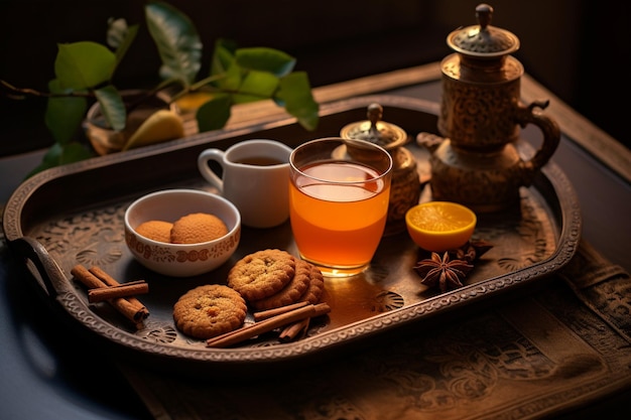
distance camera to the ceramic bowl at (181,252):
0.937 meters
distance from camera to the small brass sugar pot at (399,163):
0.995 meters
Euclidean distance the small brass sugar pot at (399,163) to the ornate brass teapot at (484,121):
0.073 meters
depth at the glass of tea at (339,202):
0.930 meters
